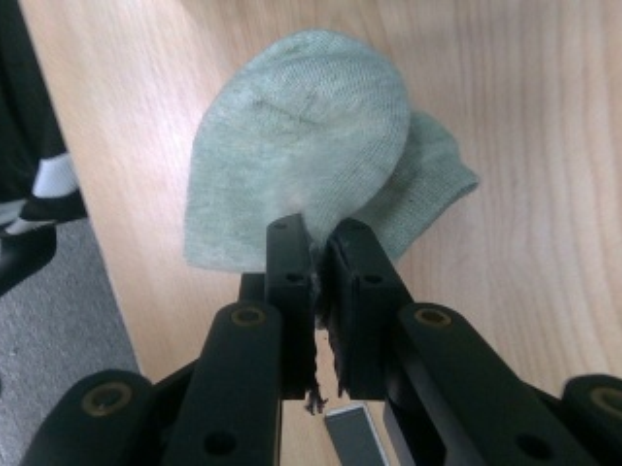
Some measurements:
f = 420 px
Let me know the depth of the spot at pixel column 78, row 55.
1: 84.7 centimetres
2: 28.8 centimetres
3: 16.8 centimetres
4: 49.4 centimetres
3
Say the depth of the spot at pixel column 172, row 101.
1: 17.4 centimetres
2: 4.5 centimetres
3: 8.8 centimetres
1
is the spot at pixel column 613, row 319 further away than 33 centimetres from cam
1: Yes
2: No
2
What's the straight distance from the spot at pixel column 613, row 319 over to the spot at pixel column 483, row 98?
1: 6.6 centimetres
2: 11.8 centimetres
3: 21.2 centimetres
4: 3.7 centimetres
2
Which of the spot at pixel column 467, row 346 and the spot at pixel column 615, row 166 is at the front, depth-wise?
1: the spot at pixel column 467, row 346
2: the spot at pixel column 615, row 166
1
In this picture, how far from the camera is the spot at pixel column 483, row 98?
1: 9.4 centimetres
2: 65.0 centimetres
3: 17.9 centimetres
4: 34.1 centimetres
3
